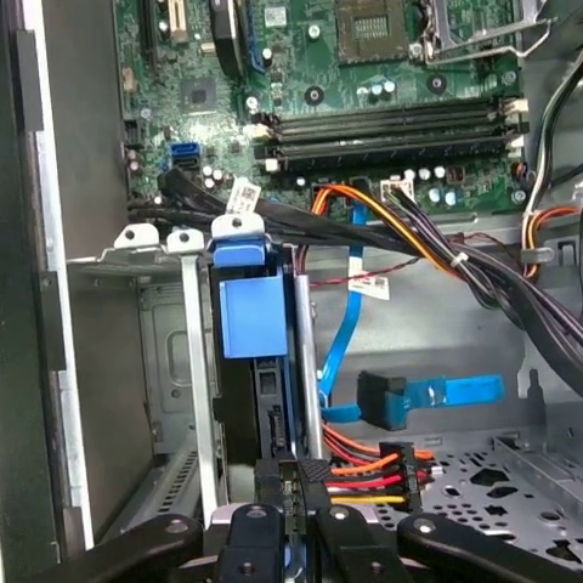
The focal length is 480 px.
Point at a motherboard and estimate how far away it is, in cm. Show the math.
Location: (292, 96)
Endpoints: (123, 107), (522, 107)
Size in pixels = 522 - 123 = 399 px
True size: about 23.6 cm
Distance = focal length * true size / size in pixels = 480 * 23.6 / 399 = 28.4 cm
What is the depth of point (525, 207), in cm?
29.0
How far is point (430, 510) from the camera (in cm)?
23.3
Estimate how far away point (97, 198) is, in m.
0.24
